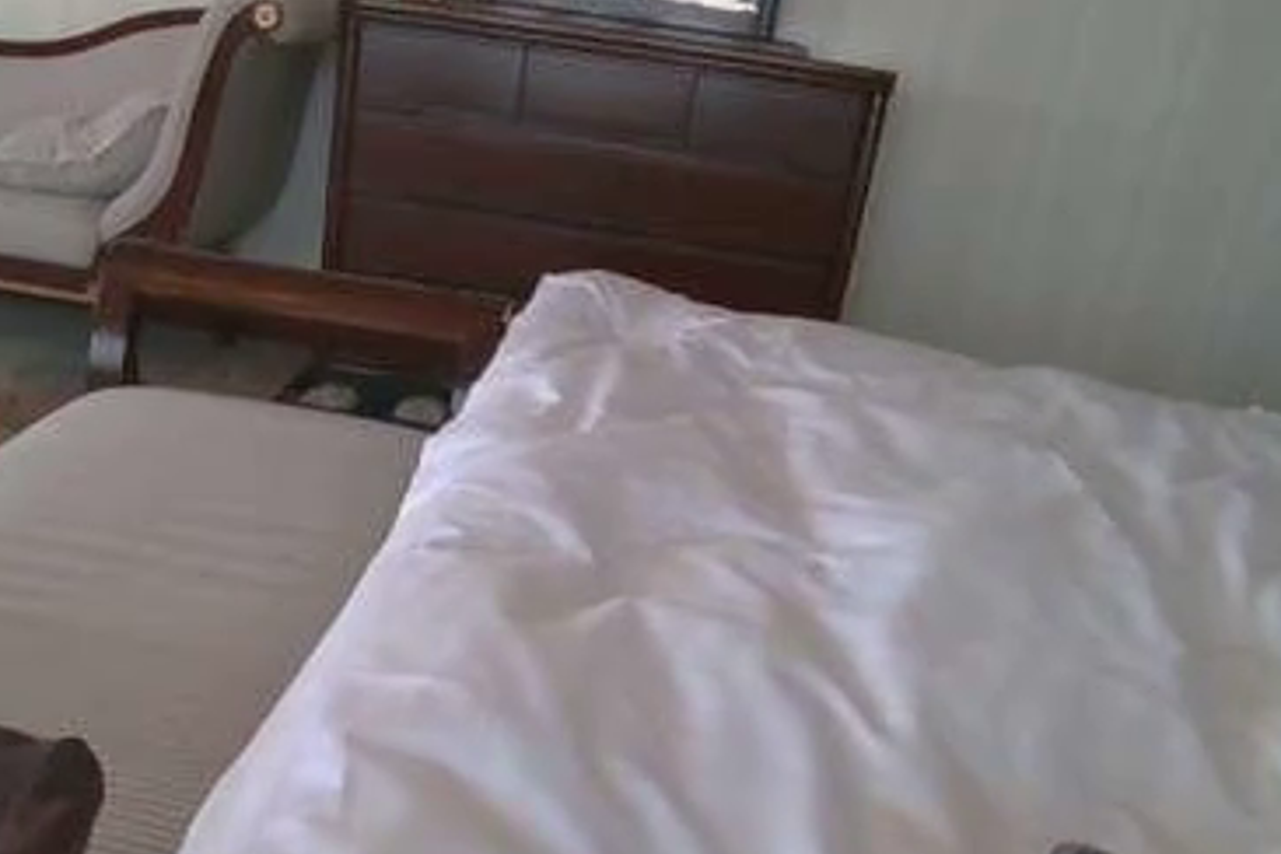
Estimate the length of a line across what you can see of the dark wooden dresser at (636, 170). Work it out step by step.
Actual size: about 112.0 cm
Opposite edges: (339, 126), (861, 204)
Size in pixels = sqrt((861 - 339)^2 + (204 - 126)^2) = 528 px
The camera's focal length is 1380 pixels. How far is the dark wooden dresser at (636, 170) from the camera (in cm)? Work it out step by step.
Depth = focal length * actual size / size in pixels = 1380 * 112.0 / 528 = 292.7 cm
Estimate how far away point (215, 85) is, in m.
2.687
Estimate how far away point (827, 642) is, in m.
0.729
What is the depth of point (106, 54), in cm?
322.7
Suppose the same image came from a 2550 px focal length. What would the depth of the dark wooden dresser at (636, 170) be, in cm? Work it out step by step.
Depth = focal length * actual size / size in pixels = 2550 * 112.0 / 528 = 540.9 cm
